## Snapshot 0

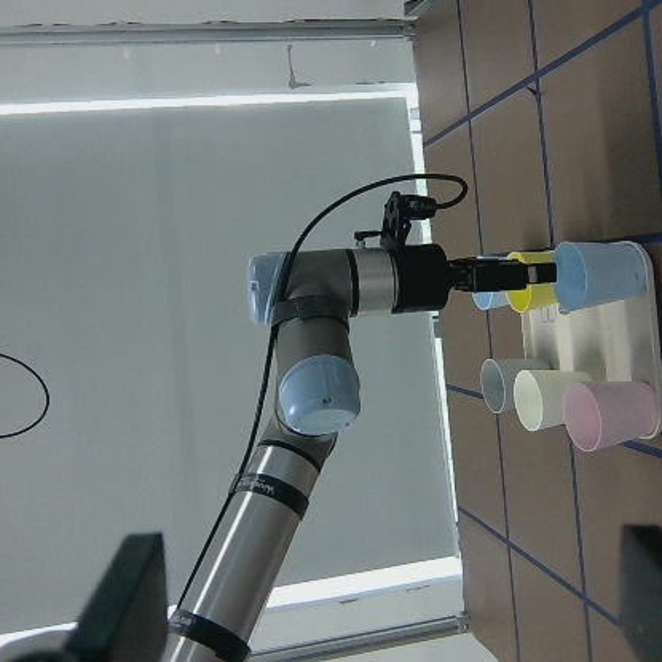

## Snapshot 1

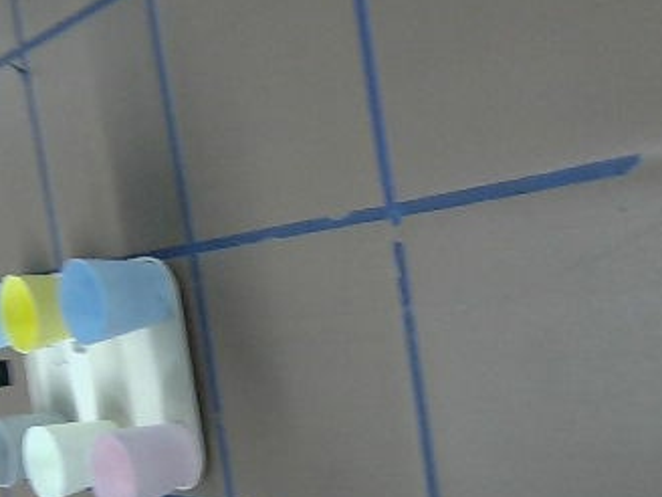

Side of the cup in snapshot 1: left.
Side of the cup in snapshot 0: right.
